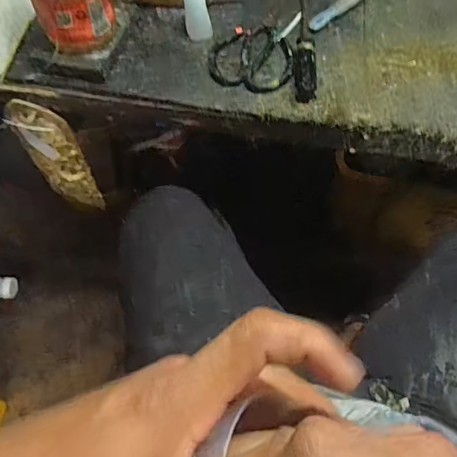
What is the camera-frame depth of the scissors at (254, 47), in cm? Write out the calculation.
Opposite edges: (208, 55), (293, 55)
Physical size across the line of sight ≈ 10.5 cm
Size in pixels = 293 − 208 = 85 px
Focal length ≈ 470 px
Depth = focal length × physical size / size in pixels = 470 × 10.5 / 85 = 58.1 cm
